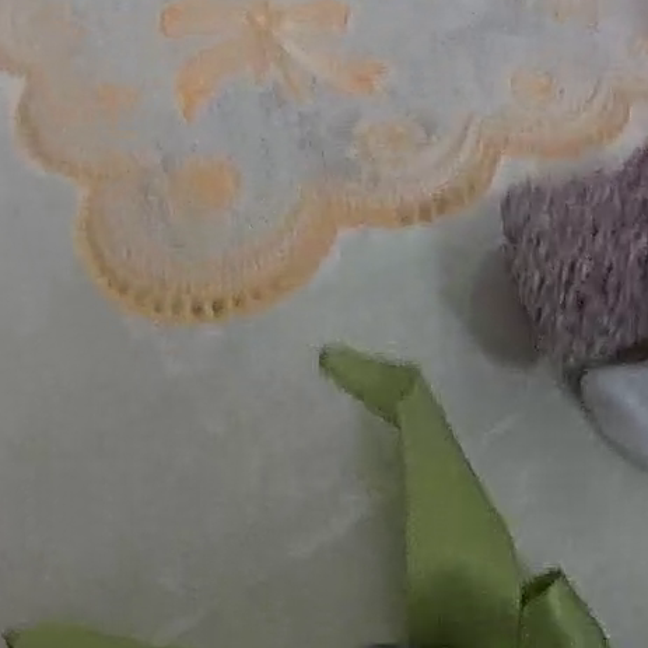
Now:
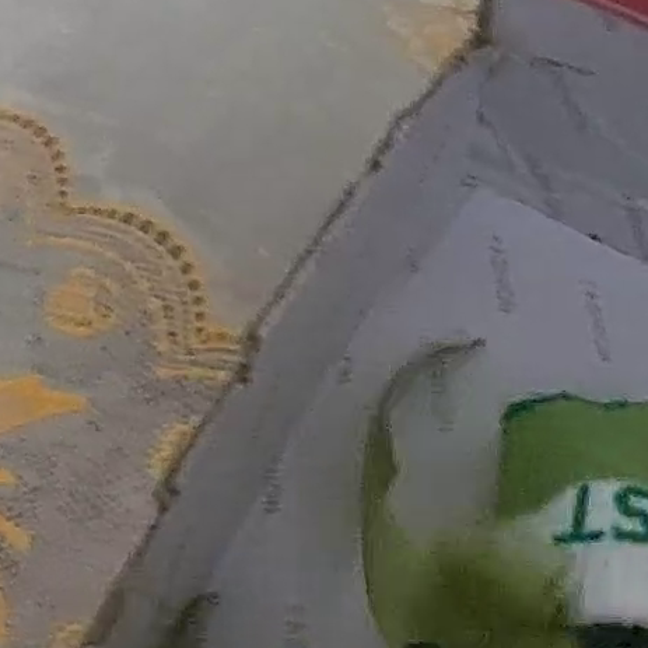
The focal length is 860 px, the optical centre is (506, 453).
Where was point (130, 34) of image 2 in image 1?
out of view
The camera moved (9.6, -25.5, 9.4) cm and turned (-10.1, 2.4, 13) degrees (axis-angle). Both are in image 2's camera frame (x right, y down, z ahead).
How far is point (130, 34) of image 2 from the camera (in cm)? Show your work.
Same point in image 1: out of view, so can't triangulate
Estimated depth ≈ 22.8 cm
